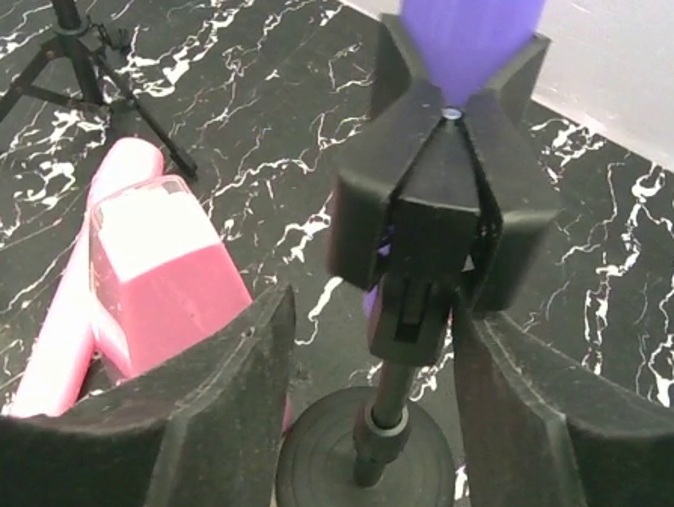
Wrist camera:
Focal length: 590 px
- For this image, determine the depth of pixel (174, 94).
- ~513 millimetres
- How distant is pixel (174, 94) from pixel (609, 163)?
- ~400 millimetres
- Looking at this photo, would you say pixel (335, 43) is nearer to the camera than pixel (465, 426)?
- nope
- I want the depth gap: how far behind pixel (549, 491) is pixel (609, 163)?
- ~469 millimetres
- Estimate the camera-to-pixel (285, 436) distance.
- ~373 millimetres
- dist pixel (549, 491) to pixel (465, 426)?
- ~62 millimetres
